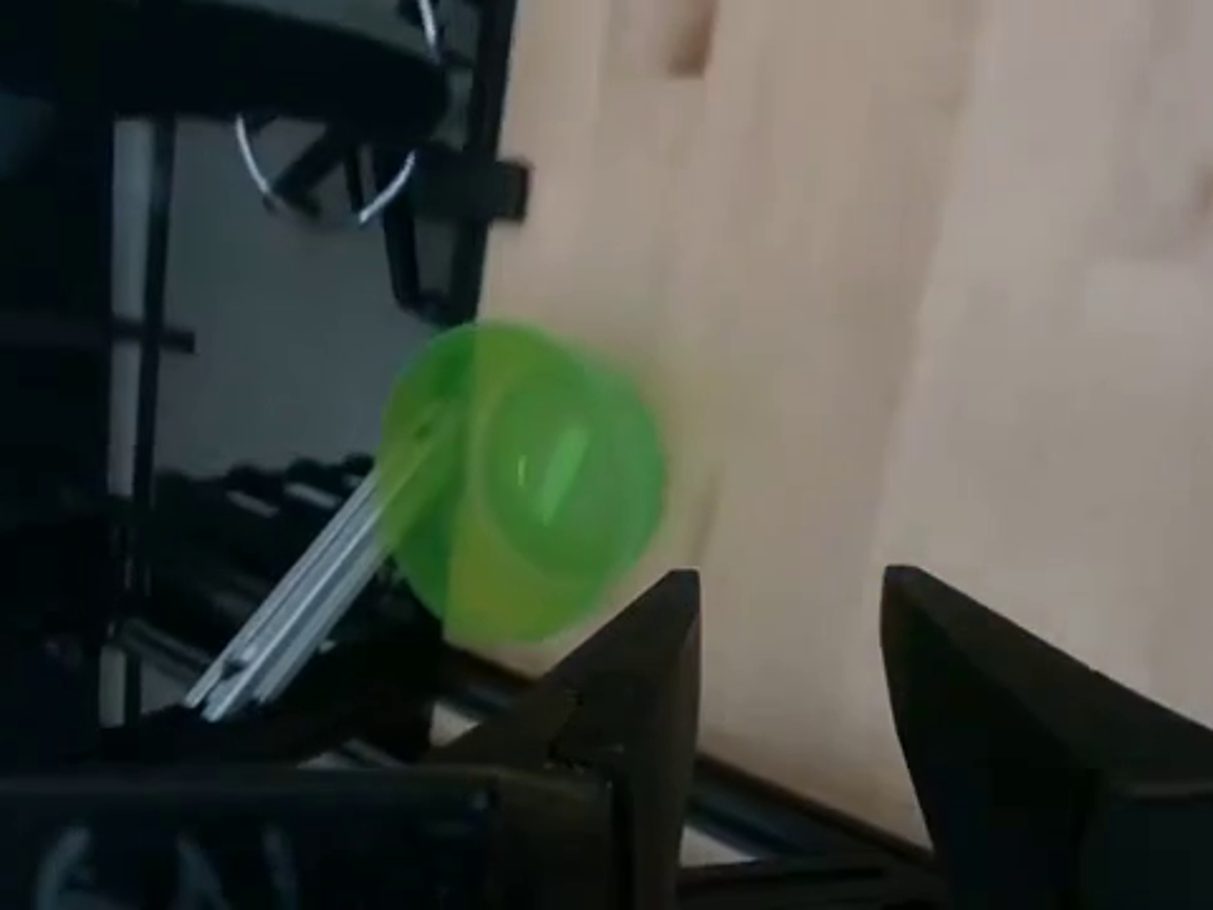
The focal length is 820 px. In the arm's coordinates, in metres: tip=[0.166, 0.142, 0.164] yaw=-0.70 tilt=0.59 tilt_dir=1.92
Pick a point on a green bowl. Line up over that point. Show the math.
Green bowl: at (524, 479)
Going straight down, the gripper lands at: (1016, 482)
Offset right in the image: about -0.192 m
Offset up in the image: about -0.008 m
Image right, in the arm's axes = (cos(yaw), sin(yaw)) = (cos(-0.70), sin(-0.70)) = (0.765, -0.644)
Image up, in the arm's axes = (-sin(yaw), cos(yaw)) = (0.644, 0.765)
Move = offset right * image right + offset up * image up = -0.192 * (0.765, -0.644) + (-0.008) * (0.644, 0.765) = (-0.152, 0.118) m
Goal = tip + move = (0.166, 0.142) + (-0.152, 0.118) = (0.014, 0.260) m
Length of the move = sqrt((-0.152)^2 + 0.118^2) = 0.192 m
Lined up to begin with (within 0.02 m)? 0.192 >= 0.02, so no
